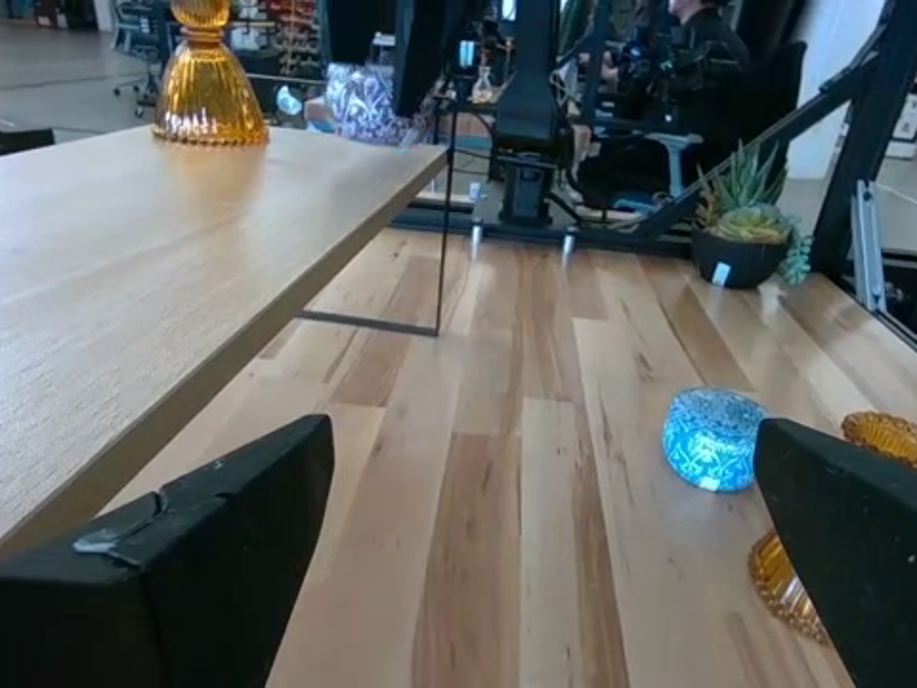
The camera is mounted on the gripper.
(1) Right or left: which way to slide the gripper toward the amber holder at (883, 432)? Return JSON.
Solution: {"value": "right"}
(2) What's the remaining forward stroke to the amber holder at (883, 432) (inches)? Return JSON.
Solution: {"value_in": 5.3}
